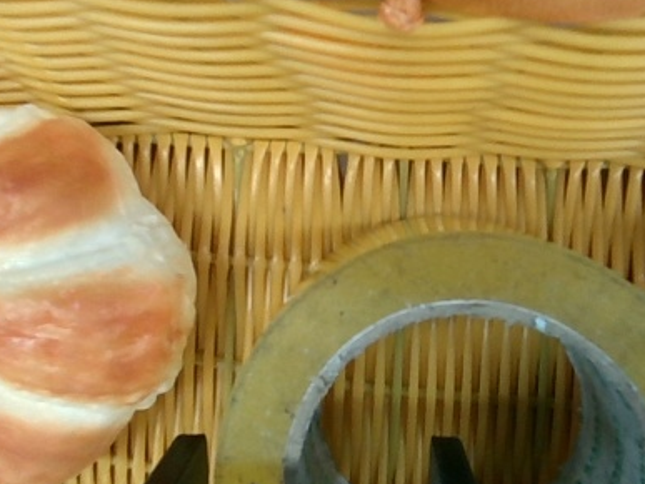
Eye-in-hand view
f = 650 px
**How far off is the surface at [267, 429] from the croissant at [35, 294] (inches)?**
Close to 2.3 inches.

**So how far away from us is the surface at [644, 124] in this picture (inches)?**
That's 6.0 inches.

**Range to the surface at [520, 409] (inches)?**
7.3 inches or so.

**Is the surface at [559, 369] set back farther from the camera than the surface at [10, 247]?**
Yes

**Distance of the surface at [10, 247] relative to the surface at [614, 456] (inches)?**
That's roughly 5.9 inches.

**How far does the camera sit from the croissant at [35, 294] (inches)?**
The depth is 5.6 inches.

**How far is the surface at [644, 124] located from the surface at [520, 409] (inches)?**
~3.4 inches

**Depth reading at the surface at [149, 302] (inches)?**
Maybe 5.9 inches.

